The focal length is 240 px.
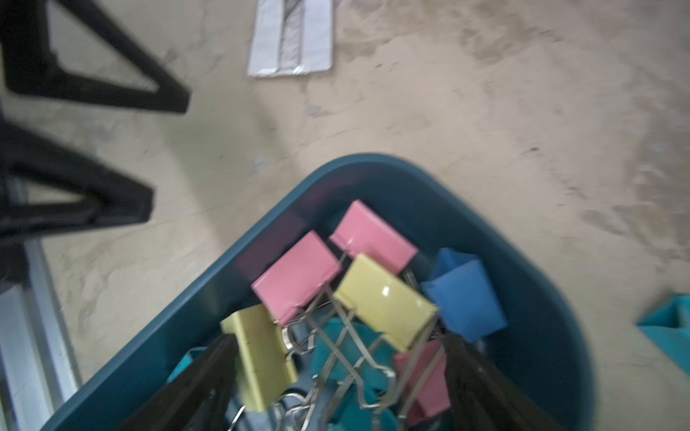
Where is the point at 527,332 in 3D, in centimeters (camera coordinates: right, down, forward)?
(10.2, 6.1, 13.2)

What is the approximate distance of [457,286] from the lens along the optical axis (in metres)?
0.140

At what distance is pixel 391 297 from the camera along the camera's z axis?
0.142 m

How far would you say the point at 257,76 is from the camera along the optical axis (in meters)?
0.241

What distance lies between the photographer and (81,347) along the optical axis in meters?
0.173

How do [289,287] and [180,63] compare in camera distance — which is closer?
[289,287]

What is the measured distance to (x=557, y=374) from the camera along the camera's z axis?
4.55 inches

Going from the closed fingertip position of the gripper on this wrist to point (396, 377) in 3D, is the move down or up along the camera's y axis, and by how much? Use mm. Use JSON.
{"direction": "down", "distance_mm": 36}

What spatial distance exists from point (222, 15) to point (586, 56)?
38.1 cm

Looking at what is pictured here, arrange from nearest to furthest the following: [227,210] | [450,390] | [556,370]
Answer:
[450,390], [556,370], [227,210]

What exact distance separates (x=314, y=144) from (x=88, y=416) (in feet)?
0.670

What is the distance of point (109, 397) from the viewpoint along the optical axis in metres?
0.118

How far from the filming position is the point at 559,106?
0.225m

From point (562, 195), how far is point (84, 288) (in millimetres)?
386

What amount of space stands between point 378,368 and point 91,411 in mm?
141

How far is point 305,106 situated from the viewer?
230 mm

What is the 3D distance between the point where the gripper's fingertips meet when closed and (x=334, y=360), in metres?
0.059

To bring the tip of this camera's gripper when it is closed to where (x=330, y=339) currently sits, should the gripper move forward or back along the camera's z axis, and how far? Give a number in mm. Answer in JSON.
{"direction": "forward", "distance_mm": 55}

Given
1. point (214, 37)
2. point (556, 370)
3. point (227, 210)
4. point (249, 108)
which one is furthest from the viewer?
point (214, 37)

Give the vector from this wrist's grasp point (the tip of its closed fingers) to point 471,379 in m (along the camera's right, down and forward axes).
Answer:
(0.042, -0.001, -0.017)

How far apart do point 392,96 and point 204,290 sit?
21.4 centimetres

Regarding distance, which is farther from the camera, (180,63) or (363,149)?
(180,63)

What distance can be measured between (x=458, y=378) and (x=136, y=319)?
0.214m

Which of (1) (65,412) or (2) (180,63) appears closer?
(1) (65,412)

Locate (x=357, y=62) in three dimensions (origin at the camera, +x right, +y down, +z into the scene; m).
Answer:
(0.017, -0.143, 0.245)

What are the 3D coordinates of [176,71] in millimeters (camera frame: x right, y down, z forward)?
(-166, -134, 245)

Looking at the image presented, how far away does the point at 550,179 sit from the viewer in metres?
0.204
